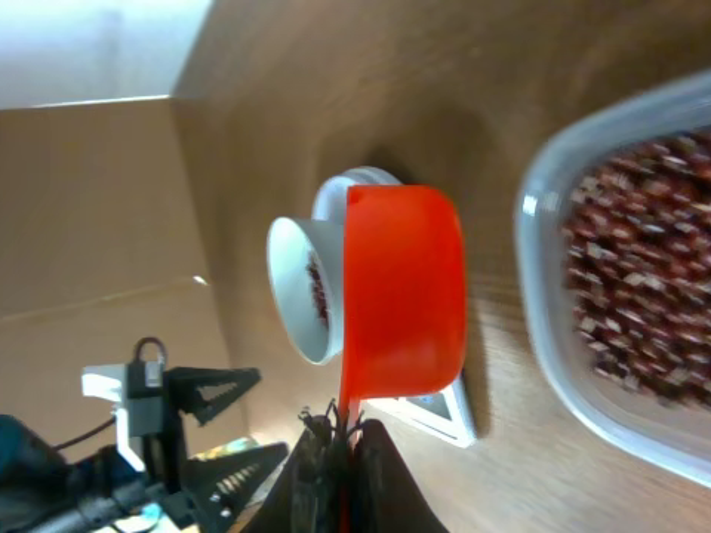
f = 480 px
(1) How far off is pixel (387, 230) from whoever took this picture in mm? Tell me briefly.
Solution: I'd say 125 millimetres.
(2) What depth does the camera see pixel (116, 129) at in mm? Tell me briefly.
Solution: Roughly 1028 millimetres from the viewpoint.
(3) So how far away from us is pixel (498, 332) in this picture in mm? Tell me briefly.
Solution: It's 319 millimetres away.
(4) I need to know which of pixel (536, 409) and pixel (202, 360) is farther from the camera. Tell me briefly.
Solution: The farther one is pixel (202, 360).
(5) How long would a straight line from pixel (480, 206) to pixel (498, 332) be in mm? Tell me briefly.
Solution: approx 84 millimetres
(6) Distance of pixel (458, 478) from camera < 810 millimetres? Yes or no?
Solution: yes
